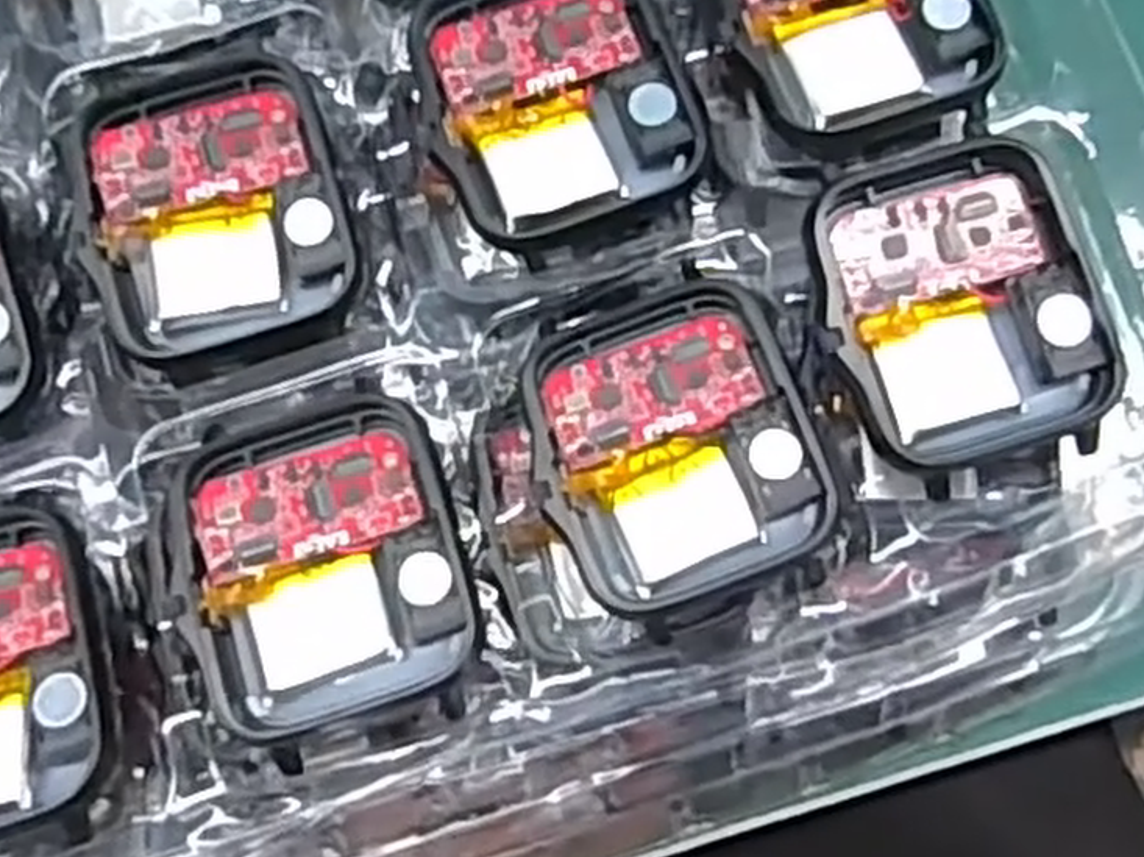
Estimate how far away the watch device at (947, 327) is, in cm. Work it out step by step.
Edge pixels: (916, 158), (1018, 458)
Real span ≈ 4.5 cm
Apparent span = √((1018 - 916)² + (458 - 158)²) = 317 px
Focal length ≈ 1240 px
Depth = focal length · real span / apparent span = 1240 · 4.5 / 317 = 17.6 cm
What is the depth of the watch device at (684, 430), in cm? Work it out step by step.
Edge pixels: (611, 311), (736, 591)
Real span ≈ 4.3 cm
Apparent span = √((736 - 611)² + (591 - 311)²) = 307 px
Depth = focal length · real span / apparent span = 1240 · 4.3 / 307 = 17.4 cm
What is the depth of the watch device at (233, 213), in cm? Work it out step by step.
Edge pixels: (162, 78), (237, 349)
Real span ≈ 4.2 cm
Apparent span = √((237 - 162)² + (349 - 78)²) = 281 px
Depth = focal length · real span / apparent span = 1240 · 4.2 / 281 = 18.5 cm
